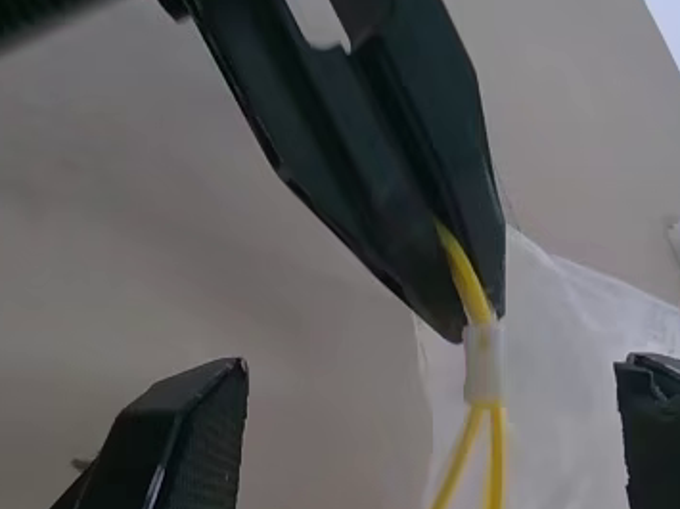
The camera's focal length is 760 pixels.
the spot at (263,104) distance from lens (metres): 0.120
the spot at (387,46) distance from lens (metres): 0.121
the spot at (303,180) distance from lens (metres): 0.120
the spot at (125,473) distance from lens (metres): 0.070
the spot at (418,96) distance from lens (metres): 0.121
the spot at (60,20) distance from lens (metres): 0.133
